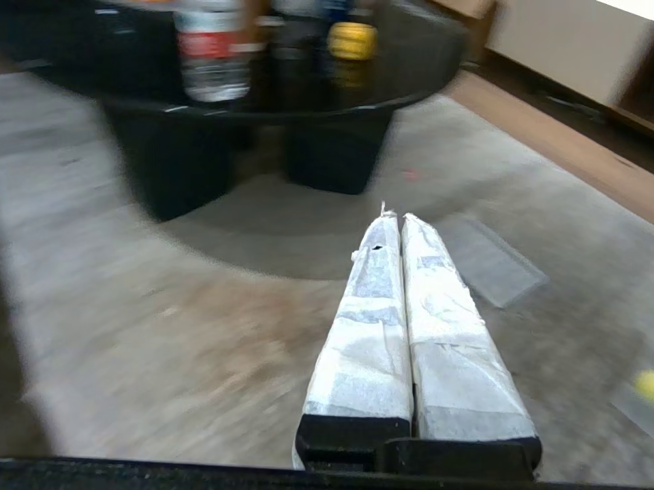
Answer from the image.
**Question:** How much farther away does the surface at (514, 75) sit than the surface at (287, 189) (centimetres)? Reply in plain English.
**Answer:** My estimate is 77.2cm.

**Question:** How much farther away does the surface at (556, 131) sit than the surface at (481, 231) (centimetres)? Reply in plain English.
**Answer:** My estimate is 49.1cm.

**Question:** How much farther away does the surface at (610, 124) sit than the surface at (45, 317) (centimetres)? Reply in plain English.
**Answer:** My estimate is 85.9cm.

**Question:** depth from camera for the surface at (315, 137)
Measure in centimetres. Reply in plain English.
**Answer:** It's 108.6cm away.

